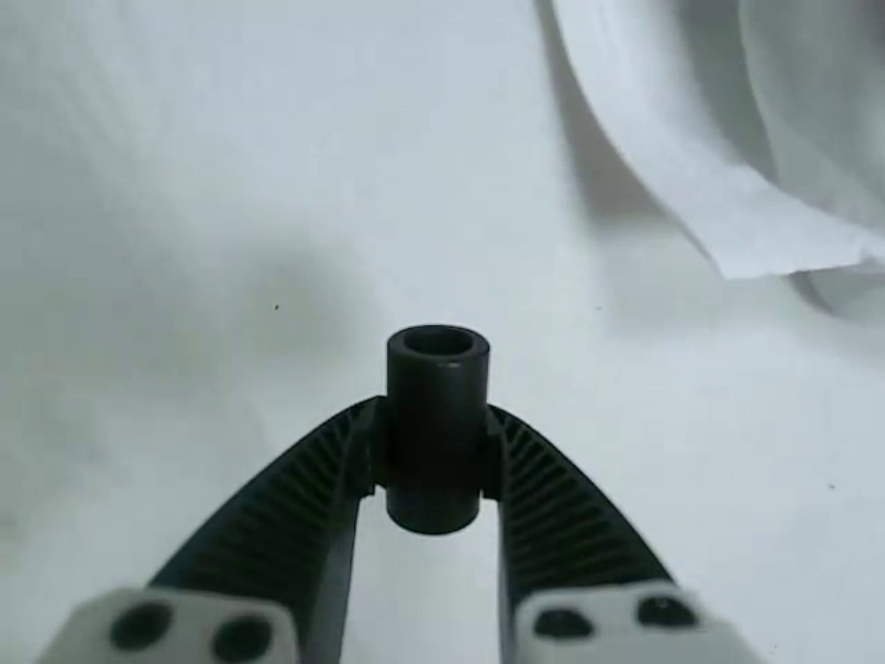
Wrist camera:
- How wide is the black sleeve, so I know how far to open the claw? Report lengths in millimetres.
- 22 mm
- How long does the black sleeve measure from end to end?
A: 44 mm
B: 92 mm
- A
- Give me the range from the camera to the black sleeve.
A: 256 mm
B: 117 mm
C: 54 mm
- B
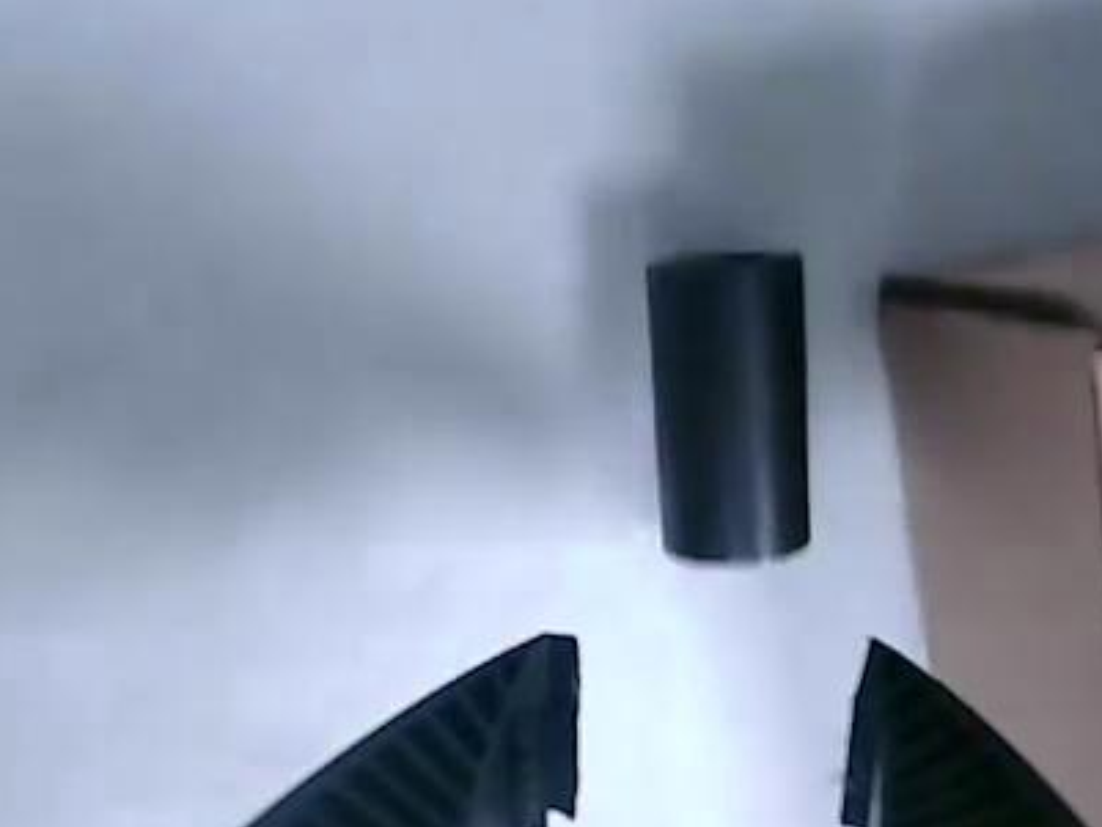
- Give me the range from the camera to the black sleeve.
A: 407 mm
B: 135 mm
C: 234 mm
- B
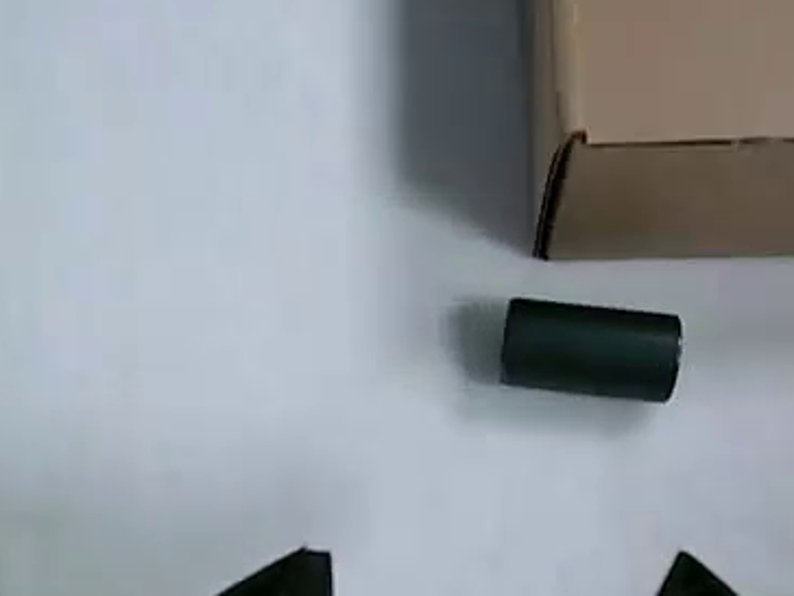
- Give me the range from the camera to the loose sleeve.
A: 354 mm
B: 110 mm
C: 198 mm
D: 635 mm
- C
